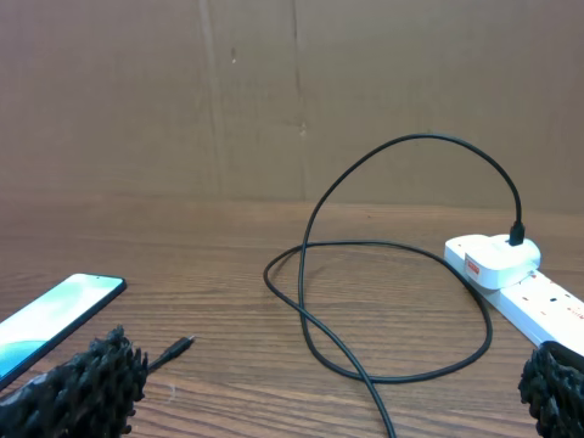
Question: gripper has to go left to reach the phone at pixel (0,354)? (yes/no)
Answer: yes

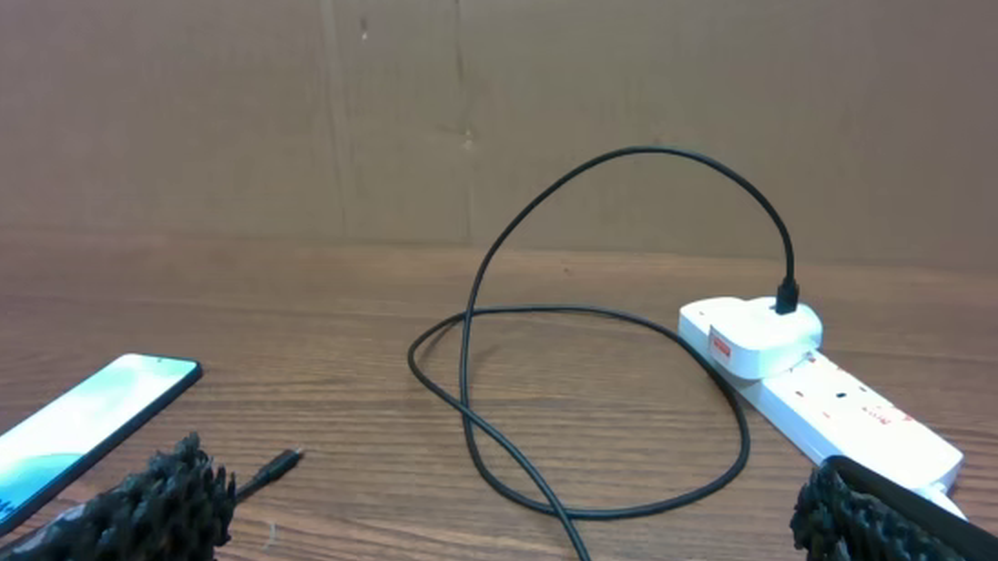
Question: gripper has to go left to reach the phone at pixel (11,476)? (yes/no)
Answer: yes

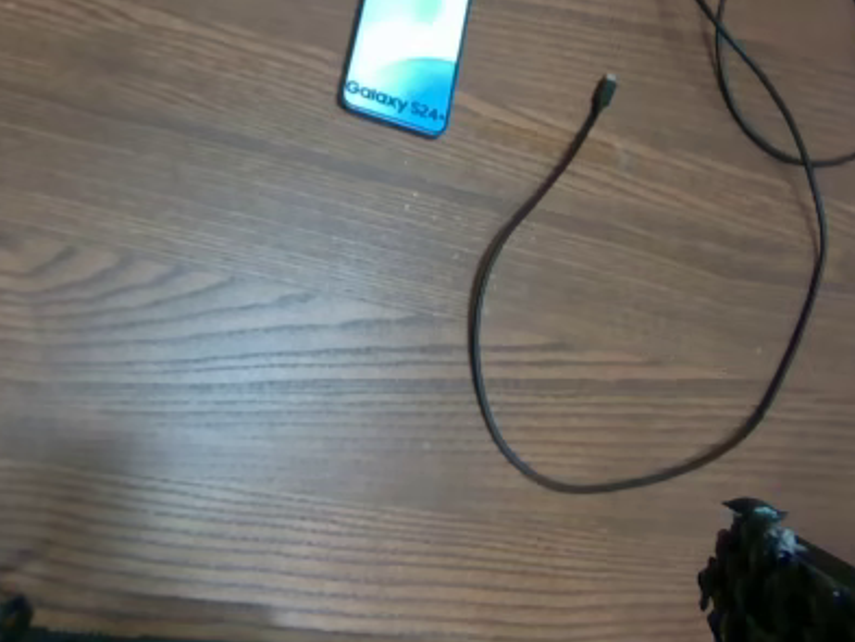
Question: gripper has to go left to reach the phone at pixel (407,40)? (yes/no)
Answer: no

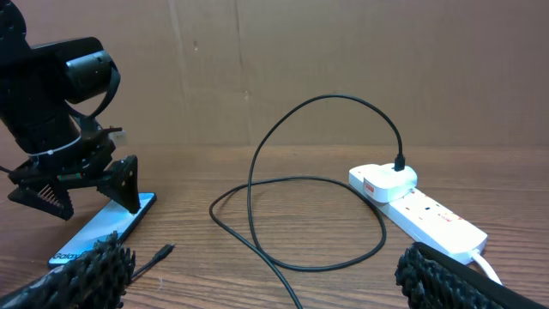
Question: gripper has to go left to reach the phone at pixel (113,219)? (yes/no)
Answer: yes

